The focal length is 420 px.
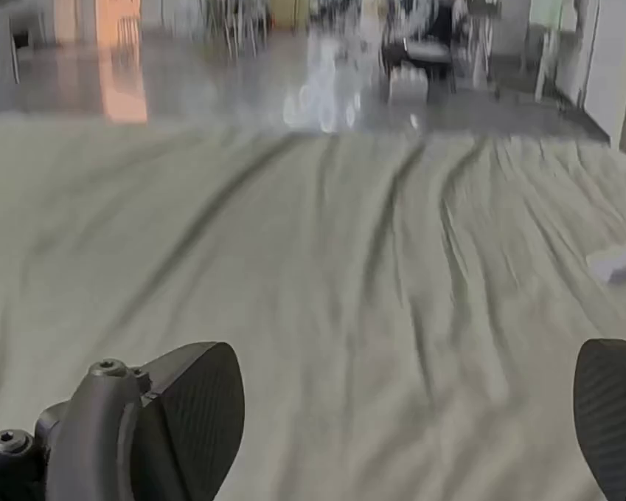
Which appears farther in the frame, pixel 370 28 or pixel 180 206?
pixel 370 28

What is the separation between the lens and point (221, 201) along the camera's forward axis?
68.8cm

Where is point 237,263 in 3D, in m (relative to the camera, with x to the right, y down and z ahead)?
(-0.099, 0.019, 0.552)

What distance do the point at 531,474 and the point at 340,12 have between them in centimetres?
708.6

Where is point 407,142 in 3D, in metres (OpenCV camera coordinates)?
(0.212, -0.245, 0.912)

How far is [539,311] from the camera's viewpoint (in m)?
0.444

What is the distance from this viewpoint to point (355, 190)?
0.719 metres

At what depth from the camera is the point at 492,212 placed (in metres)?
0.639

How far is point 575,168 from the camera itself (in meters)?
0.773

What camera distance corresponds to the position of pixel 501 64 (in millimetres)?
4528

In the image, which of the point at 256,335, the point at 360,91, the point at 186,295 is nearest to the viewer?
the point at 256,335

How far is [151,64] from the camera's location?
4.689 m

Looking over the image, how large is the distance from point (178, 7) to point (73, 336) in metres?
7.115

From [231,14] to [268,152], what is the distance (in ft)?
18.104

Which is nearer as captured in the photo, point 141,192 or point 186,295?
point 186,295

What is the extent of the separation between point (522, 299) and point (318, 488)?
1.061 ft

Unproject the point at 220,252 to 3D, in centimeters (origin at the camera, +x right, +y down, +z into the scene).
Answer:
(-12.7, 0.6, 57.1)

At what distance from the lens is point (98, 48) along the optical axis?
575.6 centimetres

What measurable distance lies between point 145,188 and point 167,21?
269.69 inches

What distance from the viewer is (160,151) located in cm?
87.8

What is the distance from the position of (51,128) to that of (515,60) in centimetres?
516.9

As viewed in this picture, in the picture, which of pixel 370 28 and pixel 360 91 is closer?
pixel 360 91

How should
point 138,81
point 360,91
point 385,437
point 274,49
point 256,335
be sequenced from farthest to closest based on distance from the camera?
1. point 274,49
2. point 138,81
3. point 360,91
4. point 256,335
5. point 385,437
